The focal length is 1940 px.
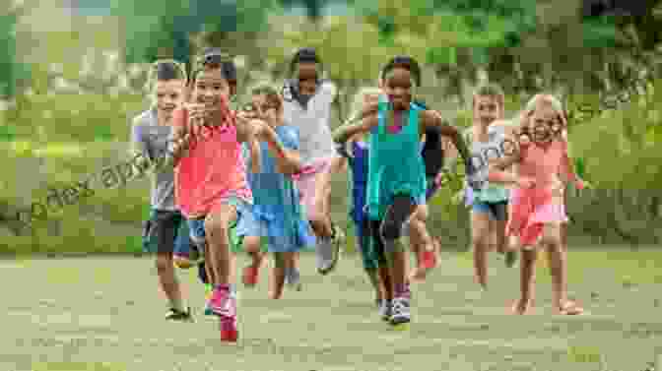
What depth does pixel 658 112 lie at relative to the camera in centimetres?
2445

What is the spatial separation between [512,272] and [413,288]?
106 inches

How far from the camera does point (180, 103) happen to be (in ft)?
40.0

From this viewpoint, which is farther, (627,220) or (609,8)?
(609,8)

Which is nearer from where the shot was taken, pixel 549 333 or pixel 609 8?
pixel 549 333

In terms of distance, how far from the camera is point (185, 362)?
32.9 feet

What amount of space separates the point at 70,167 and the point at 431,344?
1290 cm

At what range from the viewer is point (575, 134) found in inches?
957

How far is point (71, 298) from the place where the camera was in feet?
49.2

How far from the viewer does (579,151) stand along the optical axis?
2362cm

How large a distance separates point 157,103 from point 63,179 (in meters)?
10.2

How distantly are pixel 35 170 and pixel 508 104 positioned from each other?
7.50 m

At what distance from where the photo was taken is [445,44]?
150ft

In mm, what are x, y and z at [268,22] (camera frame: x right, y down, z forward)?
(-1459, -3814, 45281)

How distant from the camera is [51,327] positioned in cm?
1230

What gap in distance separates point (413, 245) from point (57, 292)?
330 centimetres

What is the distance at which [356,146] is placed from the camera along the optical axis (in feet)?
47.0

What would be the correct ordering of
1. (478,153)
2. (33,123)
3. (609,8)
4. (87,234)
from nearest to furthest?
1. (478,153)
2. (87,234)
3. (33,123)
4. (609,8)

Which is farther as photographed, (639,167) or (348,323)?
(639,167)

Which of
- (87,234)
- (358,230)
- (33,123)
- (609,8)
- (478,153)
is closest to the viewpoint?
(358,230)

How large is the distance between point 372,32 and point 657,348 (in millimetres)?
26698

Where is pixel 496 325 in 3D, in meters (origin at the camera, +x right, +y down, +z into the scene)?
(1.08, 0.91, 12.65)

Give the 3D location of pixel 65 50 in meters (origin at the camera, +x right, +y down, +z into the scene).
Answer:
(-7.21, -3.66, 52.69)
